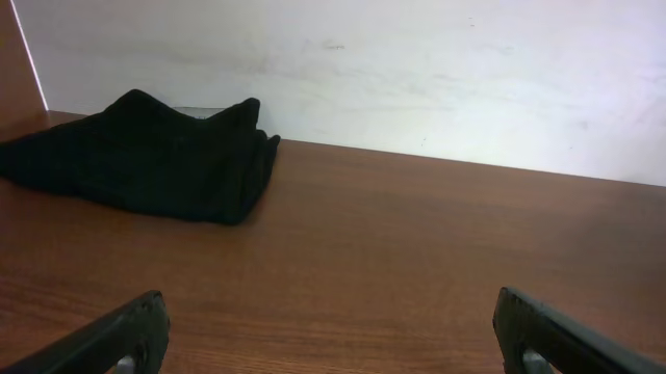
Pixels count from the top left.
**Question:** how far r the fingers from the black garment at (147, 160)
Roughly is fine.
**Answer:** 44 centimeters

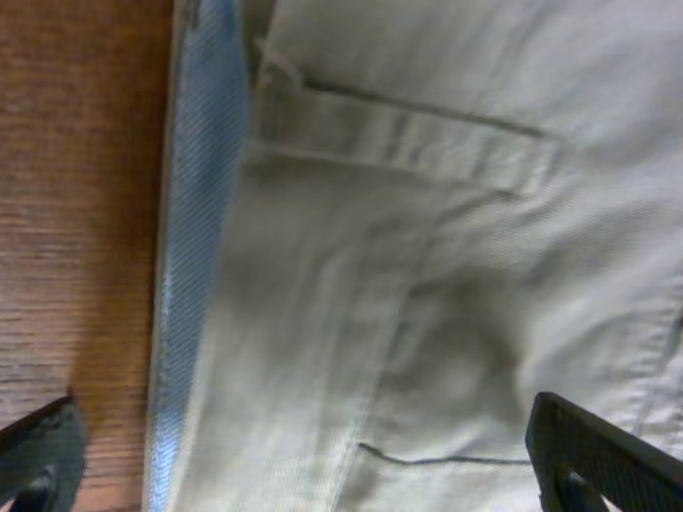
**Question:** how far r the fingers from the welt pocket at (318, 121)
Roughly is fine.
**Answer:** 6 centimeters

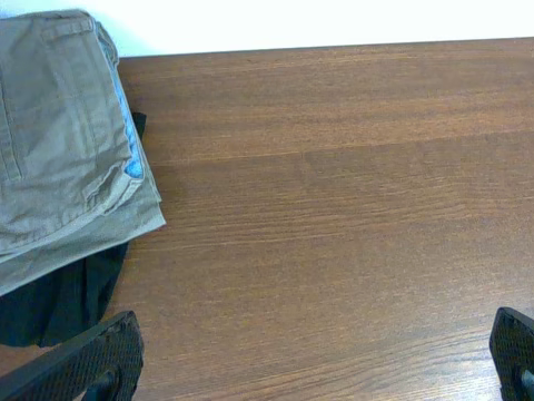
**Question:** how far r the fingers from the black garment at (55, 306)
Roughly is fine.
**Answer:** 36 centimeters

